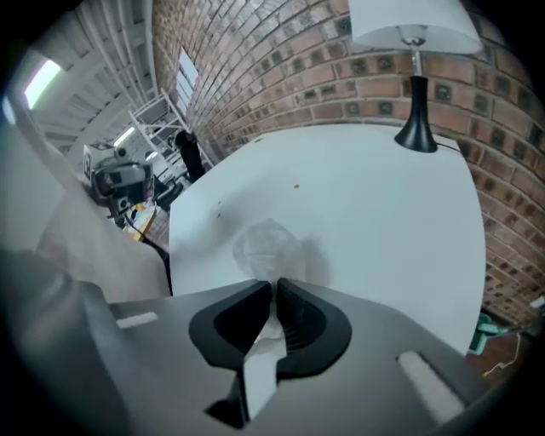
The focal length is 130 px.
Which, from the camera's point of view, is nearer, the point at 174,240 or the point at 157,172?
the point at 174,240

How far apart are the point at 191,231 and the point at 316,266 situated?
26.4cm

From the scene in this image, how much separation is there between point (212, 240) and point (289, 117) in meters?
0.567

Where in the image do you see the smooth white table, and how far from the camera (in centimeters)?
(375,203), 13.0 centimeters

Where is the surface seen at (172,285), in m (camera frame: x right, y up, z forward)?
(-0.173, -0.120, 0.169)

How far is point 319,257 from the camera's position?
0.120 m

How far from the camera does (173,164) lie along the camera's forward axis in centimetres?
176.7

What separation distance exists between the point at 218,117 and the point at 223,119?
81mm

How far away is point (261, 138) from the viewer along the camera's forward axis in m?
0.582

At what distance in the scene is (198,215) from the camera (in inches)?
11.34

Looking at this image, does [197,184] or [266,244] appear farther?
[197,184]

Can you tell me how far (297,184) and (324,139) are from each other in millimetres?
200

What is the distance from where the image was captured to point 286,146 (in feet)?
1.177

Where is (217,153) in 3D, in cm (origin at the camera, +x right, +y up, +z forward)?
(-74.8, 81.4, 151.9)

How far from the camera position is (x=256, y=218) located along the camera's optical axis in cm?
19.5

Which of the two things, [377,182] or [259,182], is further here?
[259,182]

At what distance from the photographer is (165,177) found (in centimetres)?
213.3

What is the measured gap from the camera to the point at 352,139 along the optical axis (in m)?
0.253
